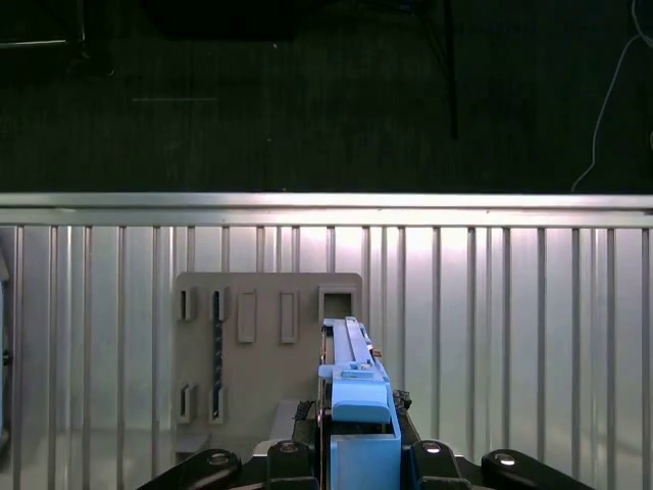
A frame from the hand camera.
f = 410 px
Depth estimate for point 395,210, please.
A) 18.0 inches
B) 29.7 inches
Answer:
A)
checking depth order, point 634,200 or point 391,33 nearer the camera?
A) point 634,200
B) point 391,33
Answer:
A)
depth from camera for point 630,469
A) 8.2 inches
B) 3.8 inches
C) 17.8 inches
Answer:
C)
